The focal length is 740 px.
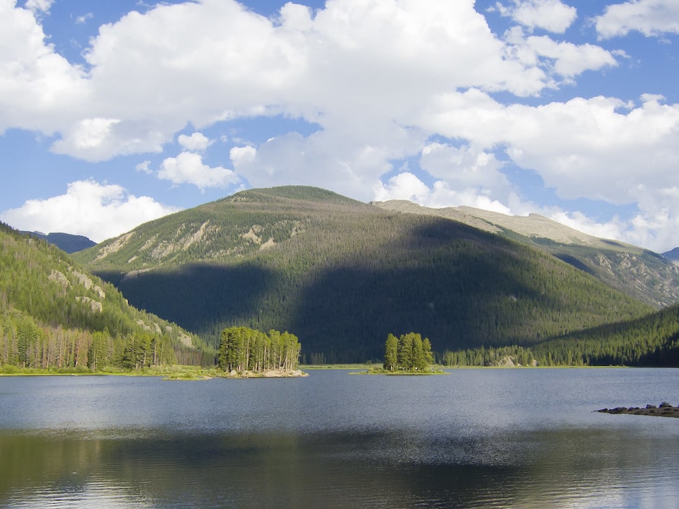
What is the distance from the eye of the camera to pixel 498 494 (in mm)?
41503

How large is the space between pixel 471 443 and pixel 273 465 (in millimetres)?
21040

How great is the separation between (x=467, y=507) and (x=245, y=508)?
11.6 m

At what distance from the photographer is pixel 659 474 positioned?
157ft

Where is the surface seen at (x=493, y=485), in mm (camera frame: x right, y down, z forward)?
(9416, 14125, 44232)

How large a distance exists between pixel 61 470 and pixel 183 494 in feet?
42.8

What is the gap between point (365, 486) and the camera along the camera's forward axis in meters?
43.9

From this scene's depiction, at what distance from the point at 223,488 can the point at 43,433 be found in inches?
1434

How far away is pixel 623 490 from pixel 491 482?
7.84 meters

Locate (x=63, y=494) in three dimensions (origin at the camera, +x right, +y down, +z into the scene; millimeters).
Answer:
(-15648, 13666, 42449)

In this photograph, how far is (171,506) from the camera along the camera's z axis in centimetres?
3891

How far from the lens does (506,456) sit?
56.3 metres

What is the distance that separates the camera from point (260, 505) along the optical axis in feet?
127

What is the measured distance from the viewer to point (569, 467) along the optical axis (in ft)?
167

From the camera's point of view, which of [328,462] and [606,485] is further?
[328,462]

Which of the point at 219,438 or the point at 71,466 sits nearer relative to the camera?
the point at 71,466

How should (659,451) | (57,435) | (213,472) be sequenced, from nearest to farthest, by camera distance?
(213,472) < (659,451) < (57,435)

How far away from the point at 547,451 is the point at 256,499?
28779 mm

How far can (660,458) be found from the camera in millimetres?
54824

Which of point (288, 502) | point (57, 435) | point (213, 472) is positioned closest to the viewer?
point (288, 502)

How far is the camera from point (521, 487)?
43498 millimetres

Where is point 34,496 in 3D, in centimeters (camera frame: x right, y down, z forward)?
(-1703, 1357, 4187)

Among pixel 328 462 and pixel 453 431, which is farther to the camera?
pixel 453 431
